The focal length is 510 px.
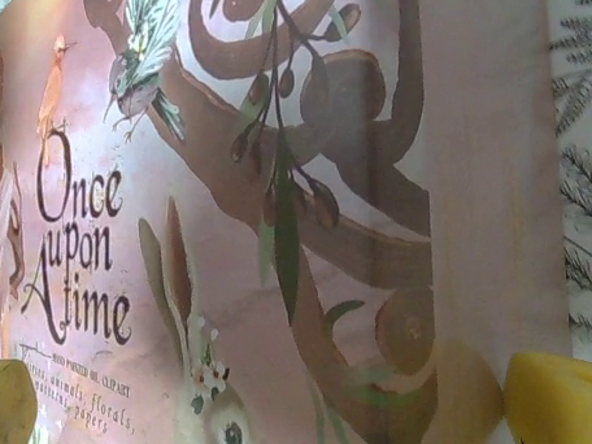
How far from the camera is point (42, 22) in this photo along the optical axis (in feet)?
0.47

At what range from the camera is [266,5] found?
0.269 feet

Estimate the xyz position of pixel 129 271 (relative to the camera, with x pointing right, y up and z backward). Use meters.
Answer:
(-0.036, -0.011, -0.109)

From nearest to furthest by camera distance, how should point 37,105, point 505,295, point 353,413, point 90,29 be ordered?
point 353,413 < point 505,295 < point 90,29 < point 37,105

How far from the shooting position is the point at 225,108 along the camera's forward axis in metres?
0.09

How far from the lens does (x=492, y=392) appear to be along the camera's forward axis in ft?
0.31

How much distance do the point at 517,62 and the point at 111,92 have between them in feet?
0.30

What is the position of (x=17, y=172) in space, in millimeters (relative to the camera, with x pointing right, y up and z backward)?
(-89, 16, -155)

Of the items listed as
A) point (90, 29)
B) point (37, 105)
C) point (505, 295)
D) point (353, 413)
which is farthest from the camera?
point (37, 105)

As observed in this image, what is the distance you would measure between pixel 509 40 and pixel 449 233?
0.05 m

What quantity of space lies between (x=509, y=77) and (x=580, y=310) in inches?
2.36

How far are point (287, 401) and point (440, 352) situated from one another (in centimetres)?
2.5

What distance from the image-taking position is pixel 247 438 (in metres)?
0.09

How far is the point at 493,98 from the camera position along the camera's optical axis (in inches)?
3.93

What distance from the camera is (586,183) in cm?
12.6

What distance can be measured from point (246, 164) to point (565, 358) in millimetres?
64

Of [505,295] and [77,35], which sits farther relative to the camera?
[77,35]

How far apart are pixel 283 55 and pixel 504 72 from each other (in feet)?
0.17

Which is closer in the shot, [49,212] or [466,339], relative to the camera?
[466,339]

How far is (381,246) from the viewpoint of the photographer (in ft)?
0.24

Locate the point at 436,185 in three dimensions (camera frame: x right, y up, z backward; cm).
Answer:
(2.2, 0.6, -8.1)

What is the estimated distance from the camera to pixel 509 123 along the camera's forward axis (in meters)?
0.11

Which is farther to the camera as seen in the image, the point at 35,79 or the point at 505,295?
the point at 35,79
